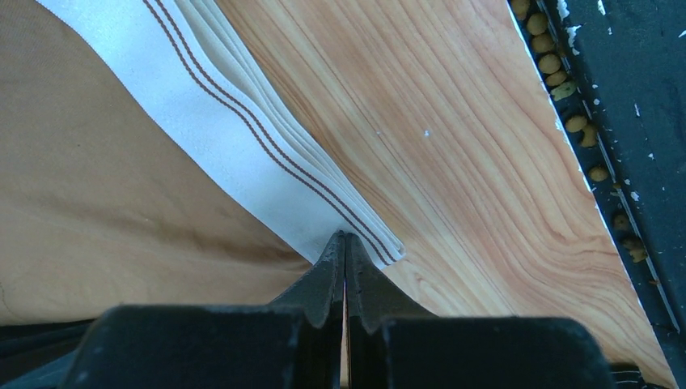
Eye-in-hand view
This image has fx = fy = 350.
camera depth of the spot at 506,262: 158 mm
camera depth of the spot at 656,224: 136 mm
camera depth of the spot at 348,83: 115 mm
